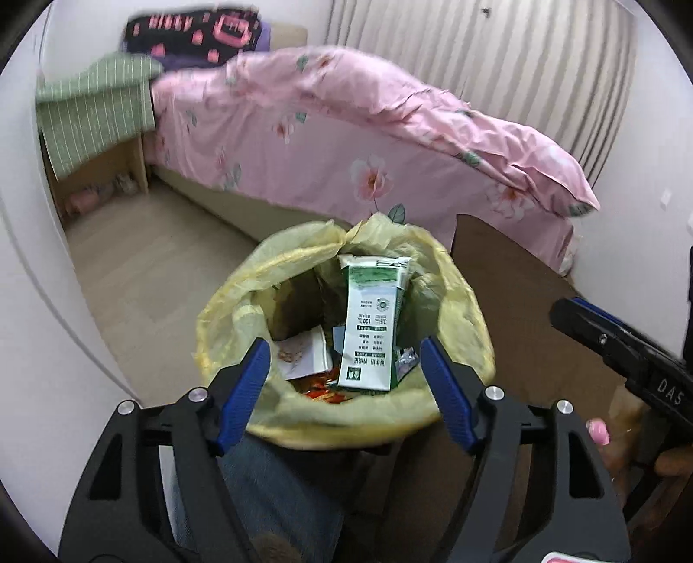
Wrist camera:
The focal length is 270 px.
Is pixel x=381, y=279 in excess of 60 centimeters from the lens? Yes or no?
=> no
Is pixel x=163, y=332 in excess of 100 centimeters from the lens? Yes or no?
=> no
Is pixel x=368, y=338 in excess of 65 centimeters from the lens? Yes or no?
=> no
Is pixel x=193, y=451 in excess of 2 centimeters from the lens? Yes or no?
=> yes
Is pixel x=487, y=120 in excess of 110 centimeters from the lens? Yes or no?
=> no
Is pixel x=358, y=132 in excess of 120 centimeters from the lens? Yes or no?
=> no
